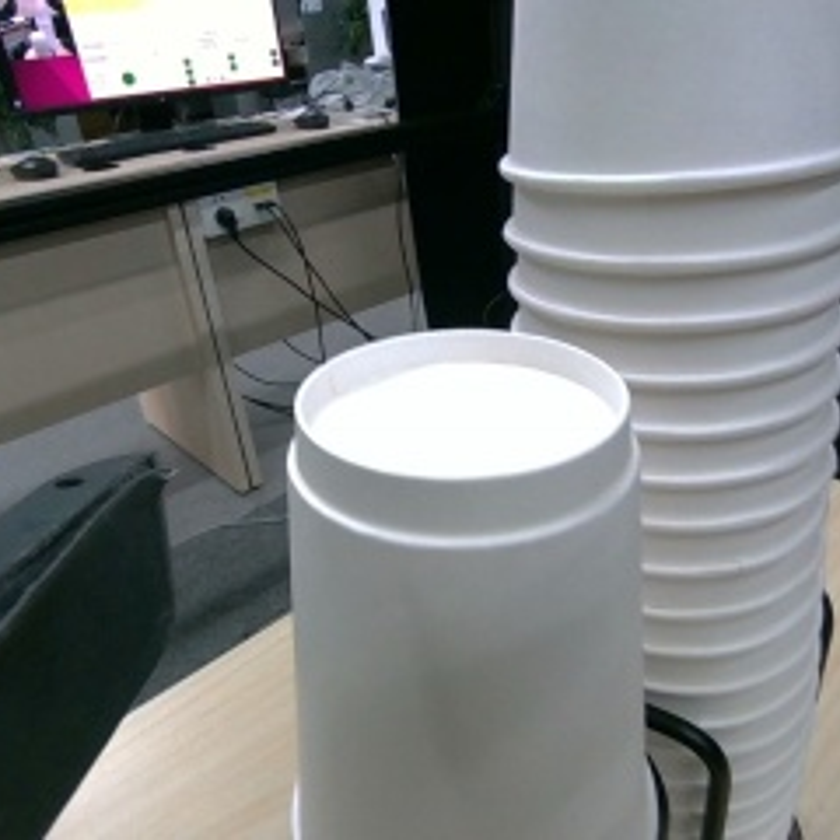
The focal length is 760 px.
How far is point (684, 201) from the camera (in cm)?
16.1
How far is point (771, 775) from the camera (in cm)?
23.6
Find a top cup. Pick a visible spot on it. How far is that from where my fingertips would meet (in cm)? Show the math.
Where the fingertips would meet: at (534, 470), depth ≈ 11.4 cm
Top cup: at (463, 579), depth ≈ 11.4 cm
Forward = object depth − fingertip depth = 11.4 − 11.4 = 0.0 cm
Right of the fingertips ≈ -1.0 cm
Down from the fingertips ≈ 1.6 cm
Straight-line distance = √(forward² + right² + down²) = √(0.0² + (-1.0)² + 1.6²) = 1.9 cm
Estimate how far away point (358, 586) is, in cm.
12.0
